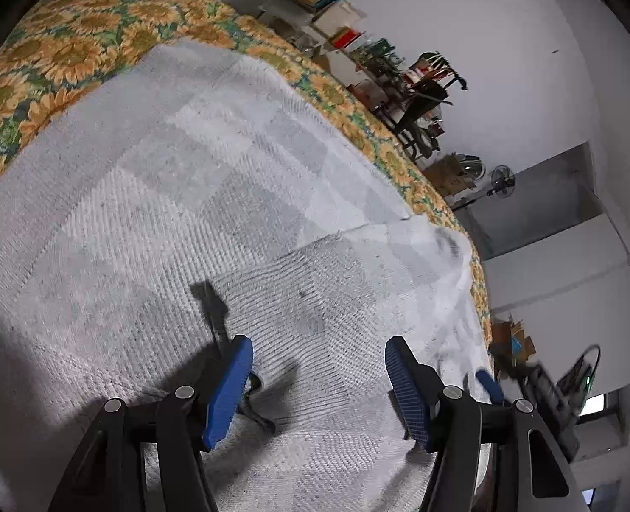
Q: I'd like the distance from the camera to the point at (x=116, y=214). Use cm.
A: It's roughly 10.6 centimetres from the lens.
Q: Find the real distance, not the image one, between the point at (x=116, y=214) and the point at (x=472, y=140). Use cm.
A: Looks like 308.0 centimetres.
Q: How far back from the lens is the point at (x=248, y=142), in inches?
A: I'd estimate 7.2 inches.
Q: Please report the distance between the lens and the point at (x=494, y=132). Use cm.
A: 210.7 centimetres, roughly.
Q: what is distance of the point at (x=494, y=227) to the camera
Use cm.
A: That's 315.5 centimetres.
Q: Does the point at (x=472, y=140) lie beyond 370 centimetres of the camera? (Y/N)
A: N.
